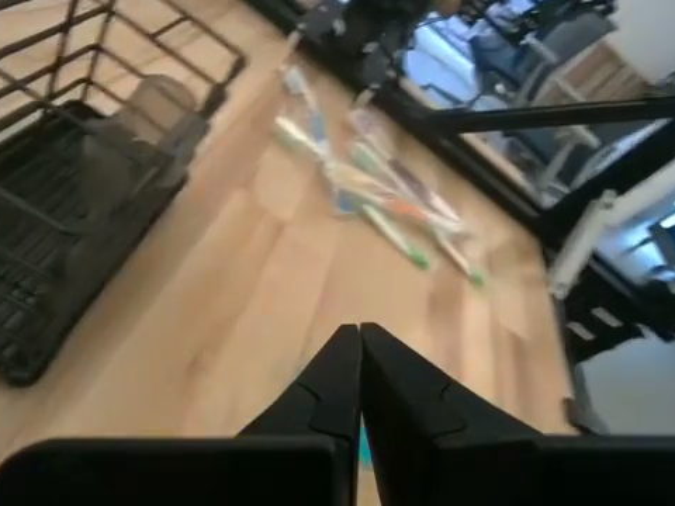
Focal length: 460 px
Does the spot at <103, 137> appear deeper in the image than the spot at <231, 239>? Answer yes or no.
No
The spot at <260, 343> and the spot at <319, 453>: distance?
23.3 cm
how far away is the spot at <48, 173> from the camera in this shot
23.9 cm
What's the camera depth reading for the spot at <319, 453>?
3.4 cm
